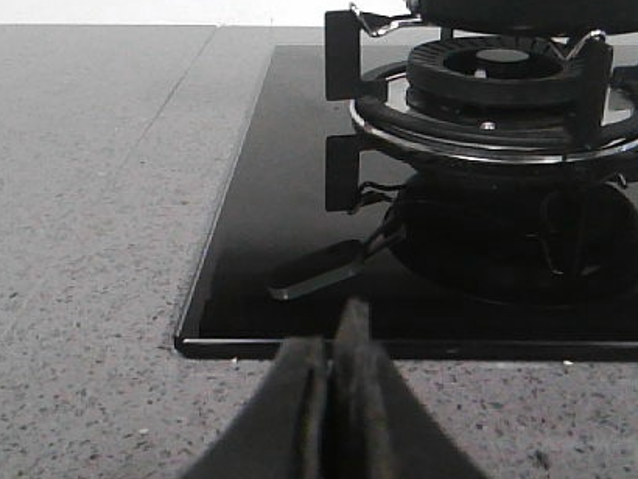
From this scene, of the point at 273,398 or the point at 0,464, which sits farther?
the point at 0,464

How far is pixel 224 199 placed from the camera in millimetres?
355

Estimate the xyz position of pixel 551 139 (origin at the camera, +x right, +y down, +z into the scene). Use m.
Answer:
(0.116, -0.050, 0.378)

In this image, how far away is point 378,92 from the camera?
1.440 ft

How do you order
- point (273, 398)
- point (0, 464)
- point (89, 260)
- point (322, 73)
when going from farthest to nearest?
point (322, 73), point (89, 260), point (0, 464), point (273, 398)

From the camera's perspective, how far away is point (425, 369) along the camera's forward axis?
243 millimetres

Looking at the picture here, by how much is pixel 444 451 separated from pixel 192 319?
0.188 m

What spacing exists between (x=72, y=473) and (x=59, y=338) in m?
0.066

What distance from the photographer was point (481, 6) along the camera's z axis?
0.353 metres

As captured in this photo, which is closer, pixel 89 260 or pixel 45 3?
pixel 89 260

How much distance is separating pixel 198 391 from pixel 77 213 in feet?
0.482

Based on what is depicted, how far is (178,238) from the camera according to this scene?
32.6cm

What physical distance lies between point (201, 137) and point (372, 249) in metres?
0.173

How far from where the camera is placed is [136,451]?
8.37 inches

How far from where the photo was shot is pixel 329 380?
0.115m

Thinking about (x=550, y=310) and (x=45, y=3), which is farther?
(x=45, y=3)

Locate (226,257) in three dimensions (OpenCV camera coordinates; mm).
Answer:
(-37, 7, 305)

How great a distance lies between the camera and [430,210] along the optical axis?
338 millimetres

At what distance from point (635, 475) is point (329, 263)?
0.445 feet

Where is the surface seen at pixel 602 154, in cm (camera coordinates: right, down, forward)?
(14.4, -4.3, 38.4)

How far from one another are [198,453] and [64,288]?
10.9 cm

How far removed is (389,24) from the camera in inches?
16.44

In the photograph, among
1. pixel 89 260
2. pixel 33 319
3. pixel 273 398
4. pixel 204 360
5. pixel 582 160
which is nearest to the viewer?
pixel 273 398
